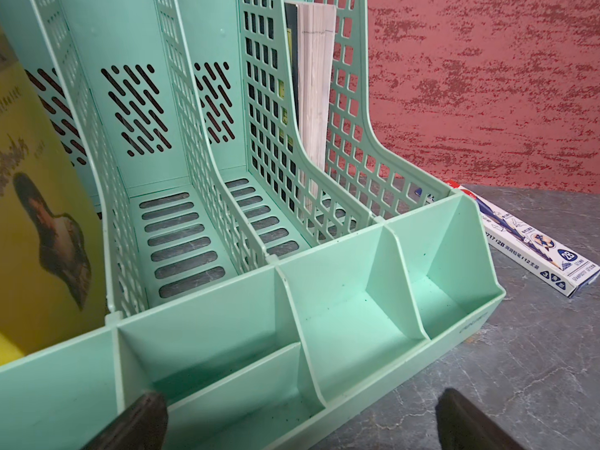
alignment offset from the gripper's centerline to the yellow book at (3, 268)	left 12.4 cm; up 2.6 cm
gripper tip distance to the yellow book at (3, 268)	13.3 cm
